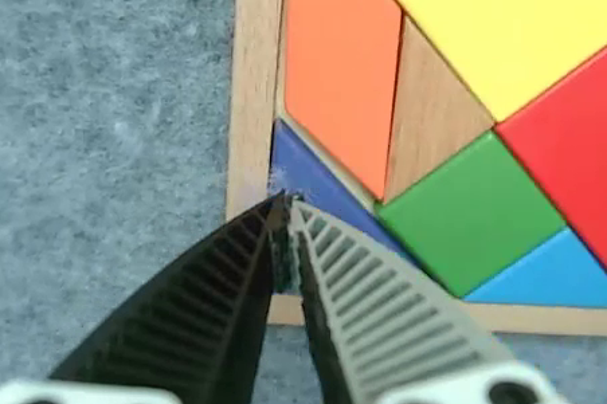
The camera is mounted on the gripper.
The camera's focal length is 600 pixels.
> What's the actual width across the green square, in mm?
Close to 35 mm.
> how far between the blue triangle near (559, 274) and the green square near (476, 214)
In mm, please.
About 30 mm, straight-line.
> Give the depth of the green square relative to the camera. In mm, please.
The camera is 154 mm from the green square.
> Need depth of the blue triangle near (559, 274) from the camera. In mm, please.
The blue triangle near (559, 274) sits about 161 mm away.
